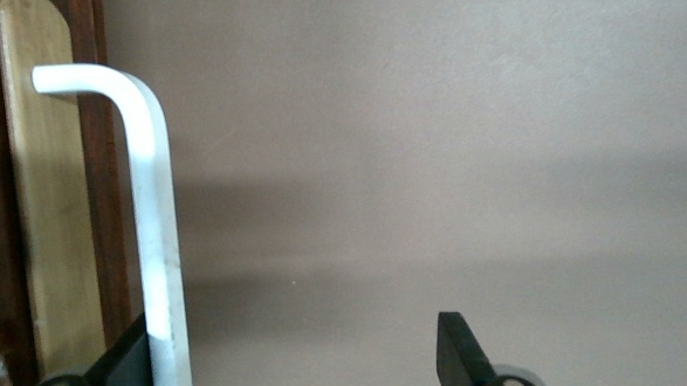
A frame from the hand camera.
* **lateral correction for the white handle at [155, 268]:** Left by 39 millimeters.
